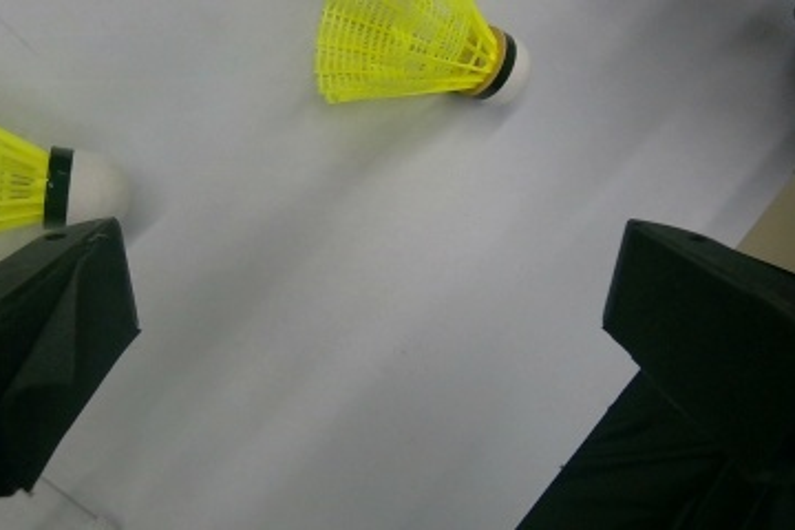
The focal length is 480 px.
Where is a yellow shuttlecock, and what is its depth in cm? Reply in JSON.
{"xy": [398, 47], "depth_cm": 18.6}
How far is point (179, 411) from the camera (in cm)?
17.7
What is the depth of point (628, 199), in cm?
22.5
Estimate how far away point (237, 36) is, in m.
0.177
